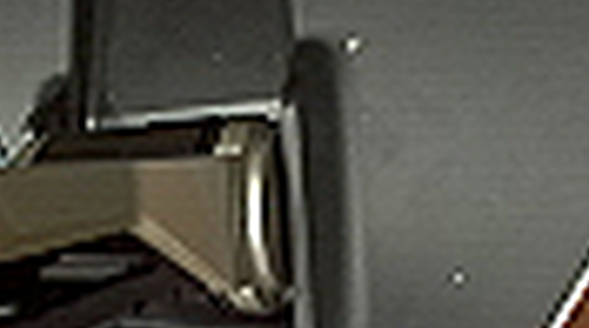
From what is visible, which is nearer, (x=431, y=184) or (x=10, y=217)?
(x=10, y=217)

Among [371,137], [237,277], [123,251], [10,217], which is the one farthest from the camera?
[371,137]

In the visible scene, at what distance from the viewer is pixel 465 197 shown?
38.4 centimetres

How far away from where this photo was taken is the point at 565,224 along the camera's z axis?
374 mm

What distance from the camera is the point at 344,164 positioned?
0.395 meters

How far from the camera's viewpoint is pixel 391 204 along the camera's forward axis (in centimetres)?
38.9

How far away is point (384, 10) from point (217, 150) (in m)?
0.146

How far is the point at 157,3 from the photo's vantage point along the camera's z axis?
48.5 centimetres

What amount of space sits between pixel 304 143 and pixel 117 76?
188 mm

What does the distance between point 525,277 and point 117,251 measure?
23.8cm

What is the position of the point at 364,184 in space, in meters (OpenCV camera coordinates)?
(0.043, 0.012, 0.392)

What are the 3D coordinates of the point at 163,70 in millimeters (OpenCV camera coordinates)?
(-105, -75, 474)

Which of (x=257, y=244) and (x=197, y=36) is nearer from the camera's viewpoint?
(x=257, y=244)

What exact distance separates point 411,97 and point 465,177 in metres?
0.060

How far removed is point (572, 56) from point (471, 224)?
11.6cm

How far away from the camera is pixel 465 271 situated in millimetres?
379

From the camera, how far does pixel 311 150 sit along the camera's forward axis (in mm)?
396

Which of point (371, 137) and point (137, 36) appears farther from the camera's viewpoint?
point (137, 36)

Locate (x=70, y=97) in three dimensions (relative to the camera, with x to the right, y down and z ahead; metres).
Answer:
(-0.183, -0.055, 0.475)

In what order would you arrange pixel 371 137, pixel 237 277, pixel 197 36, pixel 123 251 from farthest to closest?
pixel 197 36, pixel 371 137, pixel 237 277, pixel 123 251

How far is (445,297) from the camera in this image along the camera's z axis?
1.241ft

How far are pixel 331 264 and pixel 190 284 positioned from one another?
105mm

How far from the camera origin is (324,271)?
0.385m
